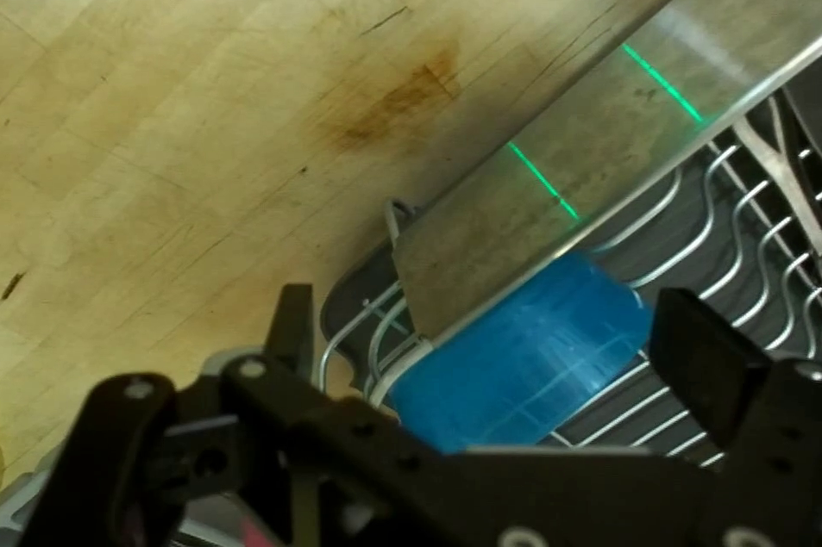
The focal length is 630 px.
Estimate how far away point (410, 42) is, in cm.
28.6
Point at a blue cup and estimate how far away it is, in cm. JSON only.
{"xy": [507, 380], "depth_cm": 21.5}
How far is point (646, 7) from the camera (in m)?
0.29
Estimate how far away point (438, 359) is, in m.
0.23
